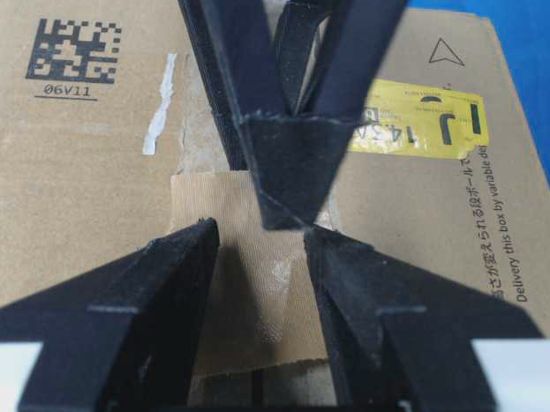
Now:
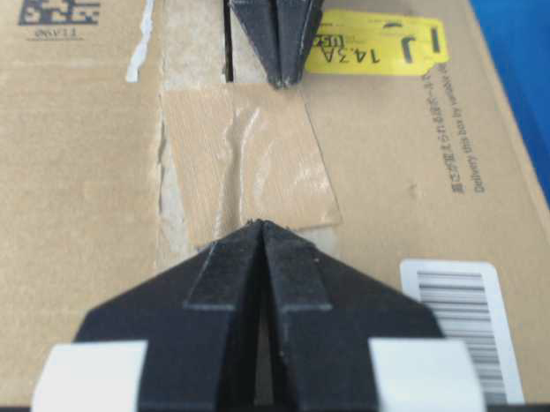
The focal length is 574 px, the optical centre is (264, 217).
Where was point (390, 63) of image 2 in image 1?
[427, 143]
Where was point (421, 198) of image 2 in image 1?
hidden
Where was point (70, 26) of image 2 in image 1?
[83, 83]
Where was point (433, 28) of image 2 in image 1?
[474, 105]
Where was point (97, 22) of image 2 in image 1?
[113, 81]
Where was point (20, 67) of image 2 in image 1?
[26, 130]
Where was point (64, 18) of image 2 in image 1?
[76, 74]
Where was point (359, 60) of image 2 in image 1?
[394, 138]
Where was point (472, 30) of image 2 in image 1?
[515, 108]
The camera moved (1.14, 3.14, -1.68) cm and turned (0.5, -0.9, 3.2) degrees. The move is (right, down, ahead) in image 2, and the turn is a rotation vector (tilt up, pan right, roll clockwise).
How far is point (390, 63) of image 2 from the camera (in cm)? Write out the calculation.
Same point in image 1: (427, 143)
Lens distortion: small
Without the rotation = (427, 143) rotated by (-0.5, 0.9, -3.2) degrees = (432, 138)
Disparity in y = 138 - 63 = 75 px
Pixels from centre = 138 - 217 = -79 px
Depth = (focal length * move down - pixels from centre * move ahead) / disparity = (574 * 3.14 - (-79) * (-1.68)) / 75 = (1802.36 - 132.72) / 75 = 1669.64 / 75 = 22.3 cm
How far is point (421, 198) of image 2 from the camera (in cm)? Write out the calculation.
Same point in image 1: hidden, so can't triangulate
Depth ≈ 19.0 cm
